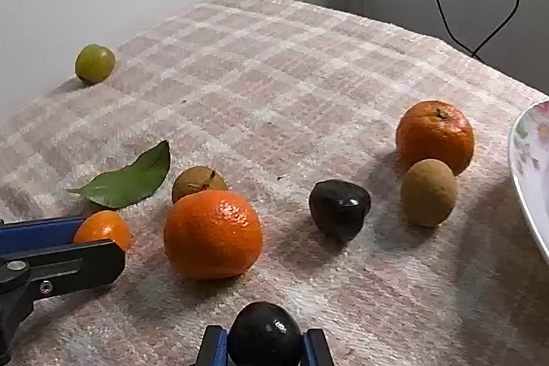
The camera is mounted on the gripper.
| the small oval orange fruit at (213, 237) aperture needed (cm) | 3.7 |
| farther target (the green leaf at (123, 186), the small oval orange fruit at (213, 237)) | green leaf |
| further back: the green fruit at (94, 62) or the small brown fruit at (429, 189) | green fruit |
